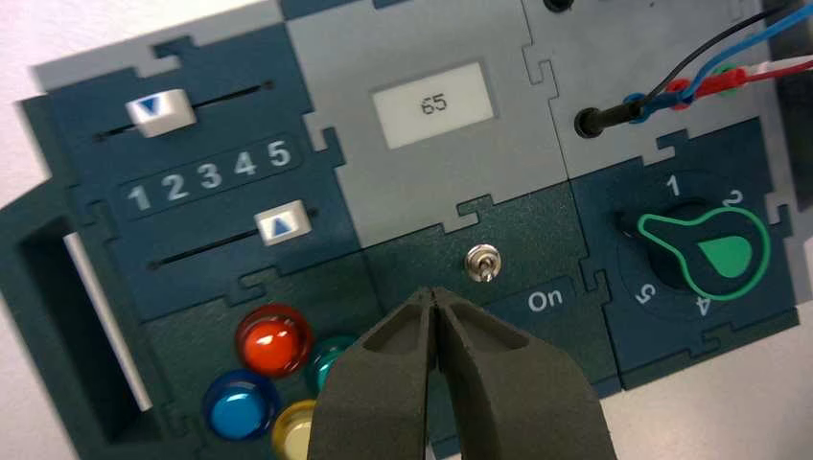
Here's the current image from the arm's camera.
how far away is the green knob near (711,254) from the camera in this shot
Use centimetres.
Looks like 17.8 centimetres.
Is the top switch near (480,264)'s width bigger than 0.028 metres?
No.
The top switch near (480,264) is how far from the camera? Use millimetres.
Close to 187 millimetres.
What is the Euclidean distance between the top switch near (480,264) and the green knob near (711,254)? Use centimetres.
Just about 9.9 centimetres.
